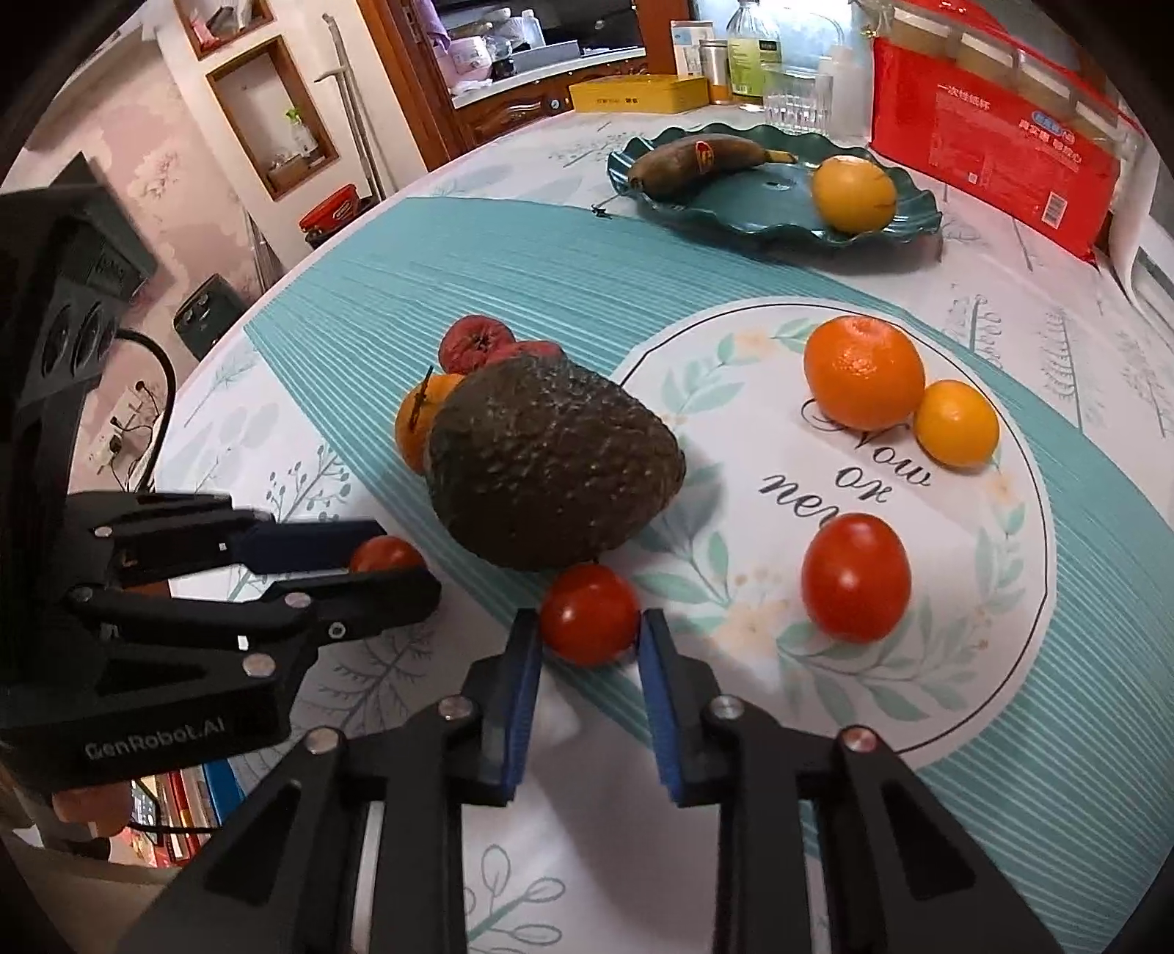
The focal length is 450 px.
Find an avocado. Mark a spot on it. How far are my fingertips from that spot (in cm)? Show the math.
Where the fingertips would meet: at (592, 628), depth ~ 12.9 cm
Avocado: at (555, 458), depth ~ 10.3 cm
Ahead = object depth - fingertip depth = 10.3 - 12.9 = -2.6 cm
Right of the fingertips ~ -0.9 cm
Down from the fingertips ~ -4.7 cm
Straight-line distance = sqrt(ahead**2 + right**2 + down**2) = sqrt((-2.6)**2 + (-0.9)**2 + (-4.7)**2) = 5.4 cm
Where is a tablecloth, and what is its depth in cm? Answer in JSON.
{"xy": [734, 470], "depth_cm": 15.1}
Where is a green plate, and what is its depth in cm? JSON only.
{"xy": [910, 213], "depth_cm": 19.7}
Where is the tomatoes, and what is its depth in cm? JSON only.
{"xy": [855, 577], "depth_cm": 10.1}
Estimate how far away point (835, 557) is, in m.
0.106
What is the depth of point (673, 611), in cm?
13.2
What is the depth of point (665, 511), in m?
0.148
